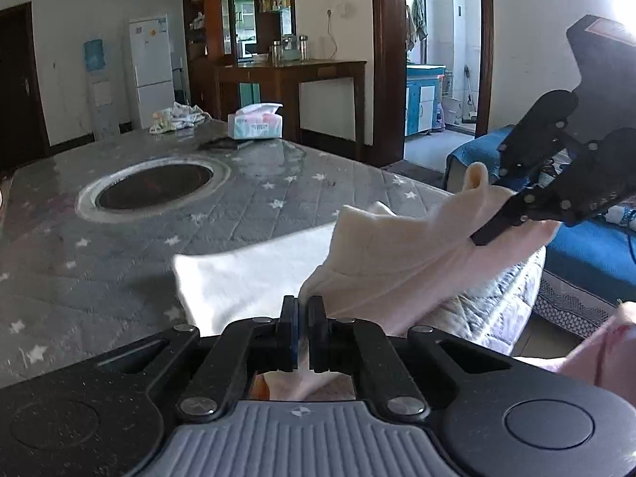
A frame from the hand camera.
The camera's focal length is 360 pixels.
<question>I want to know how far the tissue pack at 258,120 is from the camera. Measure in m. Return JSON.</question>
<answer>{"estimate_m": 0.815}</answer>
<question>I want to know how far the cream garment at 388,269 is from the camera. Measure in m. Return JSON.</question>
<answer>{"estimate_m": 0.183}</answer>
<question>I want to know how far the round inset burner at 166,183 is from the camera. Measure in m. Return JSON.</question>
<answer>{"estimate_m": 0.647}</answer>
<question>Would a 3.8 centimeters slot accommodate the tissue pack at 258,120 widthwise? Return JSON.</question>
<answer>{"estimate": false}</answer>
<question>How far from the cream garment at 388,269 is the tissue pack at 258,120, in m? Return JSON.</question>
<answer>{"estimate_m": 0.699}</answer>
